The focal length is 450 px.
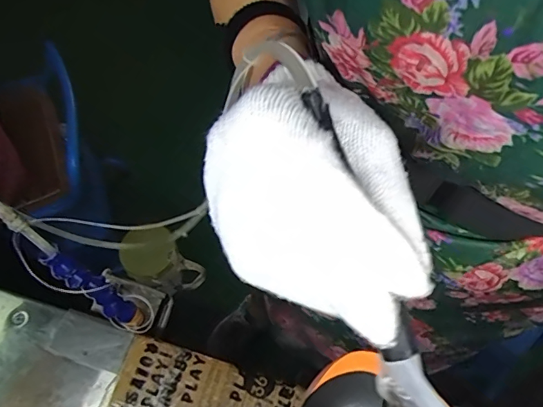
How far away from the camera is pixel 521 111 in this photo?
184 millimetres

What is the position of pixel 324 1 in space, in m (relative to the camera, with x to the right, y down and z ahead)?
(0.026, -0.100, 0.217)

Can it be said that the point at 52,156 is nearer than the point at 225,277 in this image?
Yes

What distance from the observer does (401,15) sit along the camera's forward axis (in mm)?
186

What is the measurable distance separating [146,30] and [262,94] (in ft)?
3.251

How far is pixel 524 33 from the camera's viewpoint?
16.2cm

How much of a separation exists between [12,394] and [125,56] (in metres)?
0.767

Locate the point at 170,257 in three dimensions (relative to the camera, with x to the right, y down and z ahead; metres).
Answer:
(-0.136, 0.071, 0.603)

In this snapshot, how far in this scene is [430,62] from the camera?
198 mm

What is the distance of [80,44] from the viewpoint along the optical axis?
0.841 m

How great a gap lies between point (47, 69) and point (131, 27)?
282 mm

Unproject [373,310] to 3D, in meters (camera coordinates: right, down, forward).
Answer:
(0.039, 0.041, 0.175)

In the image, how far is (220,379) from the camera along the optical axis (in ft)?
1.635

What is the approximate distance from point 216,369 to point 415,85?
396 mm

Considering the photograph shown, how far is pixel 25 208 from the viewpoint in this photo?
85.7 centimetres

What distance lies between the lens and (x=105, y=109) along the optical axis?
104.5cm

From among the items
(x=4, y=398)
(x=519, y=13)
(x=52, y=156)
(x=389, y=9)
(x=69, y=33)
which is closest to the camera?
(x=519, y=13)

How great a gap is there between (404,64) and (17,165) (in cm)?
83.8

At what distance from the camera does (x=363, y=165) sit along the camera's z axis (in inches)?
7.54

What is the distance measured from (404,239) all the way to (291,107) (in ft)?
0.218

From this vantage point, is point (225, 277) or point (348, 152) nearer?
point (348, 152)

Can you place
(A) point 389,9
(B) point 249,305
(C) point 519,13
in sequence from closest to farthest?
(C) point 519,13, (A) point 389,9, (B) point 249,305
